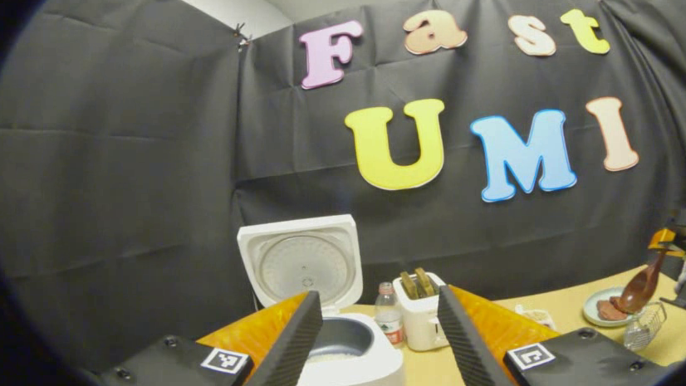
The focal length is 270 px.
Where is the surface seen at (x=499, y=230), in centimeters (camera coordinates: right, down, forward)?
(51.4, 15.3, 76.6)

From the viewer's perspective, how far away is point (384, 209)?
0.91 m

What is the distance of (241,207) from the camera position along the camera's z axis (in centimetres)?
109.0

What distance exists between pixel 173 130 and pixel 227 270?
626 millimetres

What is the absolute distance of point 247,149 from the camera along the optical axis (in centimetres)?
107.4

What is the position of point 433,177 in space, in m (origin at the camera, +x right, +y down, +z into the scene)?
(0.296, -0.057, 0.837)

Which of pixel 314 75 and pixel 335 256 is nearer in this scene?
pixel 335 256

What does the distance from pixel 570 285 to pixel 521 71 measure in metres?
0.93

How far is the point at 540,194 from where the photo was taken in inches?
27.61

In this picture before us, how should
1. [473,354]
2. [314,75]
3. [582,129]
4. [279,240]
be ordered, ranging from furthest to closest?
[314,75], [582,129], [279,240], [473,354]

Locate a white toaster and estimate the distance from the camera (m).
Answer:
(421, 319), 0.534 m

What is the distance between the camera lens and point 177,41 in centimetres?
75.4

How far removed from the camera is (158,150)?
2.422 ft

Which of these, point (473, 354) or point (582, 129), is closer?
point (473, 354)

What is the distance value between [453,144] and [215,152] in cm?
90.8

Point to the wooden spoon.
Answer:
(639, 288)

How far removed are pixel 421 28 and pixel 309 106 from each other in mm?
587

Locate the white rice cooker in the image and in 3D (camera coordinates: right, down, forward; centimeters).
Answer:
[346,368], at (-0.6, 31.5, 33.2)

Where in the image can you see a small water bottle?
(389, 315)

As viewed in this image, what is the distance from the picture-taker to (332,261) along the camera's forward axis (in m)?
0.57

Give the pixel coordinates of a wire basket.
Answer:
(645, 325)

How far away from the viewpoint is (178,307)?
0.70 m
